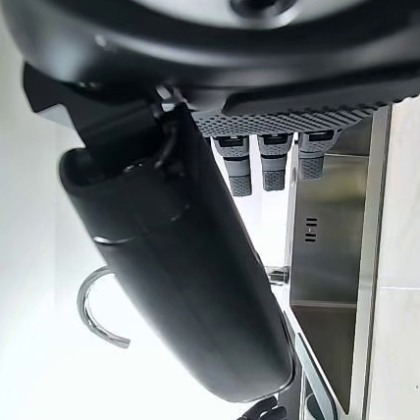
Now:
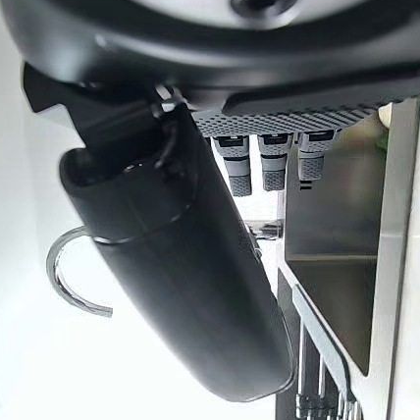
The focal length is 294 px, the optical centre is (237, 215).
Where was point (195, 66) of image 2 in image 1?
on the gripper
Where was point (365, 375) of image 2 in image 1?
[347, 413]
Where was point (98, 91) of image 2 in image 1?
on the gripper
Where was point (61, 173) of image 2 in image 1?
on the gripper
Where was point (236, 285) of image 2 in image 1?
on the gripper
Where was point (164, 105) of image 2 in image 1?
on the gripper
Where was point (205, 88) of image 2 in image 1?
on the gripper
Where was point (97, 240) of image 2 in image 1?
on the gripper
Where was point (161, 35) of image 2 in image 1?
on the gripper
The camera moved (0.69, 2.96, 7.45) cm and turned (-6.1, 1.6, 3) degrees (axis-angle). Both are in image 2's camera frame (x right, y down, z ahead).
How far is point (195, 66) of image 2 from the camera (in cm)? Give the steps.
Match in image 1: it moves with the camera, so can't triangulate
Estimated depth ~ 4.7 cm
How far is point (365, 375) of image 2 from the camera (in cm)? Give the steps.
Match in image 1: (347, 413)
Lens distortion: small
With the camera's turn undone = (347, 413) rotated by (6.1, -1.6, -3) degrees = (340, 364)
Shift in x = 340 - 365 = -25 px
Pixels from centre = 340 - 237 = 103 px
Depth = (focal length * move right - pixels from centre * move ahead) / shift = (294 * 0.69 - 103 * 7.45) / (-25) = (202.86 - 767.35) / (-25) = -564.49 / (-25) = 22.6 cm
